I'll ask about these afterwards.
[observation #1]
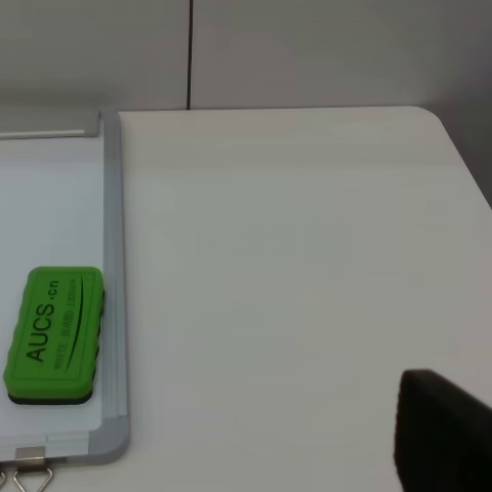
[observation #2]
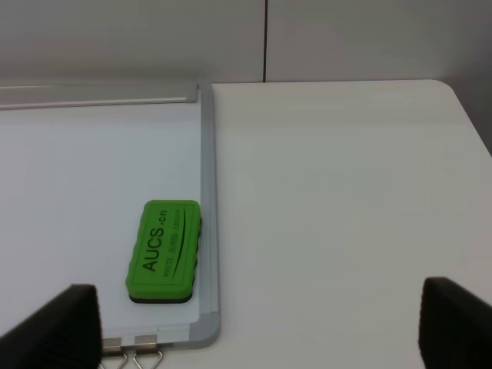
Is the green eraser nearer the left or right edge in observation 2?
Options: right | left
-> left
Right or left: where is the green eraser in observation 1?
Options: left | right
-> left
